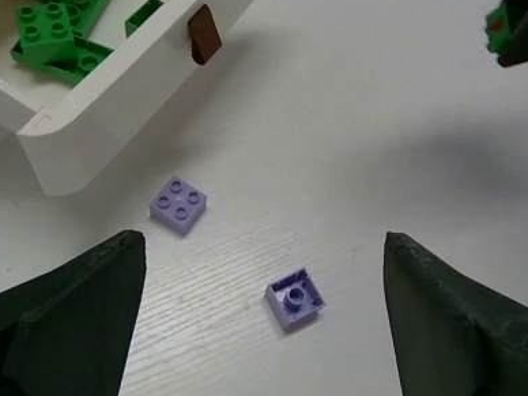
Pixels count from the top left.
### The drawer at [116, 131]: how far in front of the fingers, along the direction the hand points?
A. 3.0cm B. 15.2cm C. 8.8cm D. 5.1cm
B

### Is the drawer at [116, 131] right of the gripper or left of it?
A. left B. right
A

